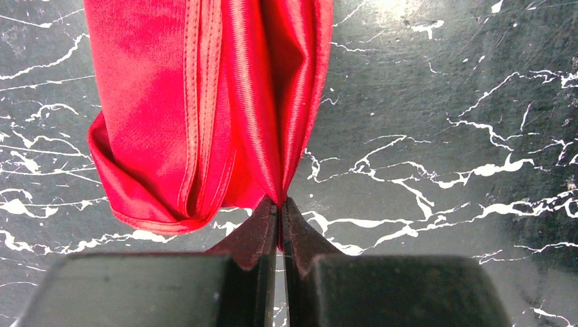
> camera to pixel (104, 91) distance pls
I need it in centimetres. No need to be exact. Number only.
17
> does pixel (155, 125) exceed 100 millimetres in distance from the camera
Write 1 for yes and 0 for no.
1
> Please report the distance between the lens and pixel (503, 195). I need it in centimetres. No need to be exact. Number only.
20
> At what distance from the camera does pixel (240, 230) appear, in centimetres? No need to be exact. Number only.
10
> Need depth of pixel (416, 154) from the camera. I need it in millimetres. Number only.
192
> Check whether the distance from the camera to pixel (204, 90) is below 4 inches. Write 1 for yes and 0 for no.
0
